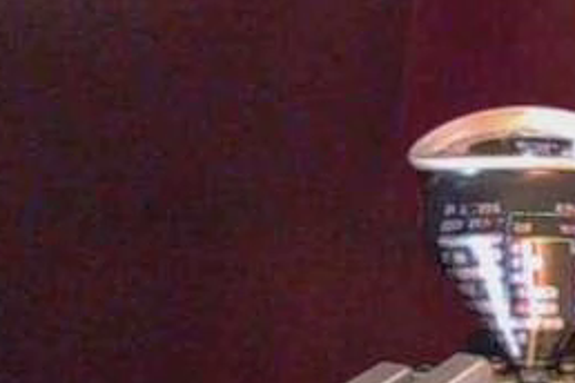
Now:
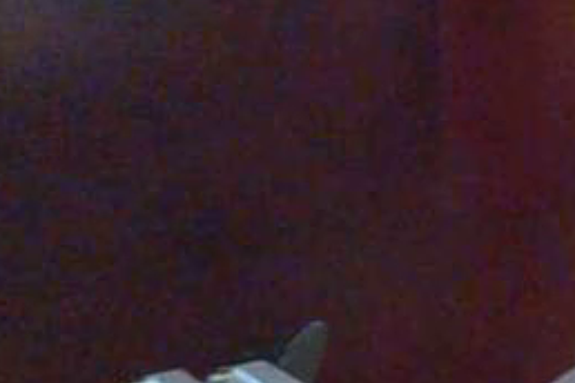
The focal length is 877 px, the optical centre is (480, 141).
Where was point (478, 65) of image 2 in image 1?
[443, 72]
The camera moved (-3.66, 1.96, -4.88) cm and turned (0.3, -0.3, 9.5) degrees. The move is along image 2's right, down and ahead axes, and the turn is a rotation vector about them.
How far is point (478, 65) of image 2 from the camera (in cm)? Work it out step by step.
Match in image 1: (443, 72)
Lens distortion: small
With the camera's turn undone = (443, 72) rotated by (-0.3, 0.3, -9.5) degrees = (437, 83)
Disparity in x = 437 - 478 = -41 px
Pixels from centre = 437 - 480 = -43 px
Depth = (focal length * move right - pixels from centre * move ahead) / disparity = (877 * (-3.66) - (-43) * (-4.88)) / (-41) = (-3209.82 - 209.84) / (-41) = -3419.66 / (-41) = 83.4 cm
